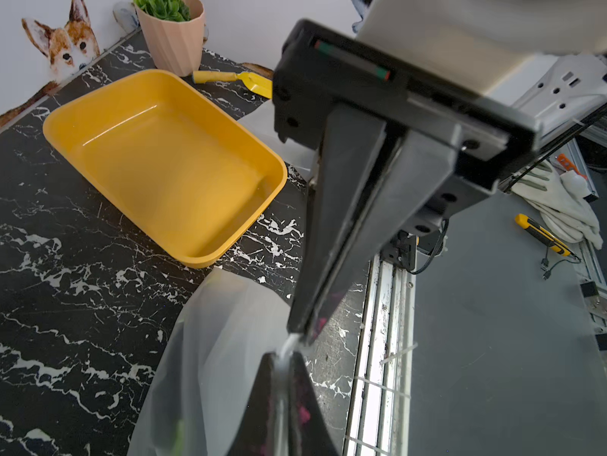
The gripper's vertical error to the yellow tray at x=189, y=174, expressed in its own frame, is 6 centimetres down.
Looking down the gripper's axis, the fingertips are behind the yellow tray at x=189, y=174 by 40 centimetres.
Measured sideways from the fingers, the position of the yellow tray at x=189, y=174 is 18 centimetres to the left.
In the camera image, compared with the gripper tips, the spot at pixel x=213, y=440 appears lower.
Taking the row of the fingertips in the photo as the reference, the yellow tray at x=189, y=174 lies above it.
